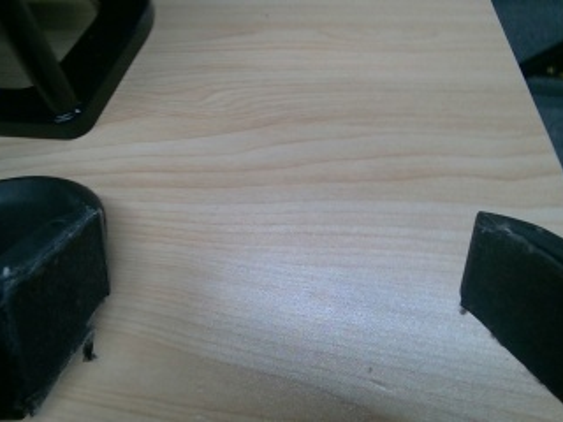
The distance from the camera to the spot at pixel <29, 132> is 8.1 inches.
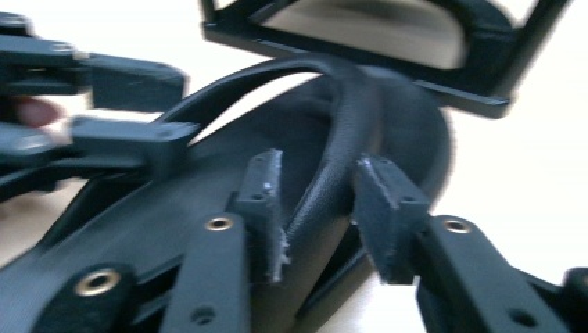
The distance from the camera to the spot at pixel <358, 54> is 9.5 inches.
